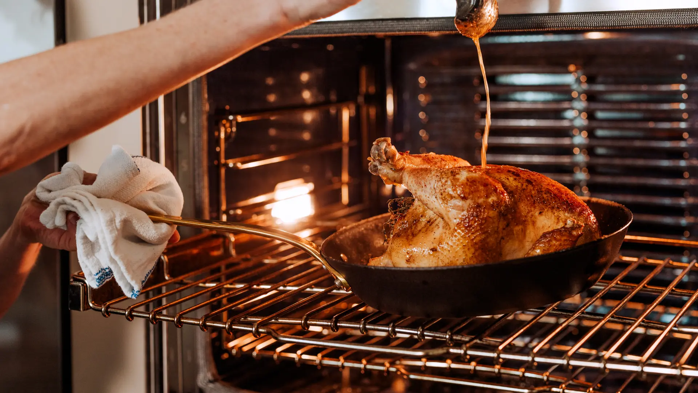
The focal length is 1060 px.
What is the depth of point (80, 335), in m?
1.227
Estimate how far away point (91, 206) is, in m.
1.008
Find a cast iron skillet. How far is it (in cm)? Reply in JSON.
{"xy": [461, 278], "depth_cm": 90.1}
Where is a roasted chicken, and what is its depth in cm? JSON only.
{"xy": [475, 211], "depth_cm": 97.9}
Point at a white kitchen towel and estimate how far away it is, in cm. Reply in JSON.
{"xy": [114, 217], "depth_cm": 100.5}
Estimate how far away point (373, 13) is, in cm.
110.2
